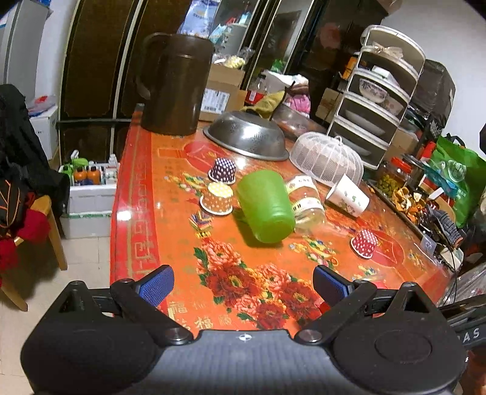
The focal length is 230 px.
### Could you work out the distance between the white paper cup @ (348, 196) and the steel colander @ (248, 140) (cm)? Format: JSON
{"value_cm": 27.6}

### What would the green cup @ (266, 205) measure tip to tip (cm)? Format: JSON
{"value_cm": 10.0}

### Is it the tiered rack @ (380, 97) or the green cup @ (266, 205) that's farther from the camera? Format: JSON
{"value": "tiered rack"}

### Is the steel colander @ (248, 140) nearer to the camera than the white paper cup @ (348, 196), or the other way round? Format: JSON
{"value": "white paper cup"}

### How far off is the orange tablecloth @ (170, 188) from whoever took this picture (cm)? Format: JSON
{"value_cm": 33.6}

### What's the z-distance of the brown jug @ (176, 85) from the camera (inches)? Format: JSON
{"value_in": 17.6}

